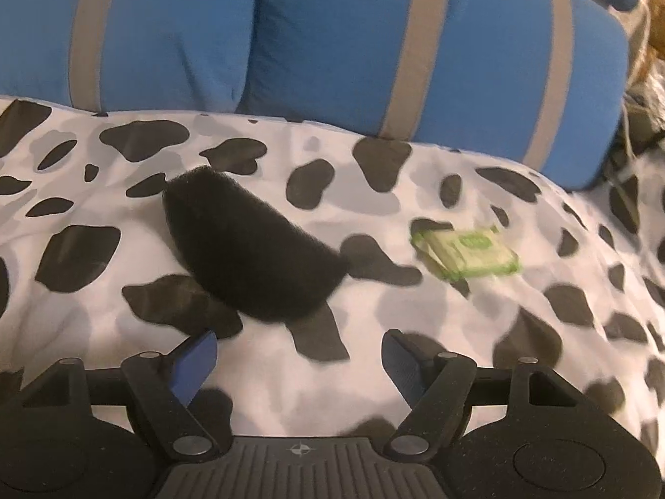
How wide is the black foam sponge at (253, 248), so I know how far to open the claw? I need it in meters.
Maybe 0.073 meters.

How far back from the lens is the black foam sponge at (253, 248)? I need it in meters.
Its depth is about 0.211 meters.

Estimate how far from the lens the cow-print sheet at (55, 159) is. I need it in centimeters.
33.3 centimeters, roughly.

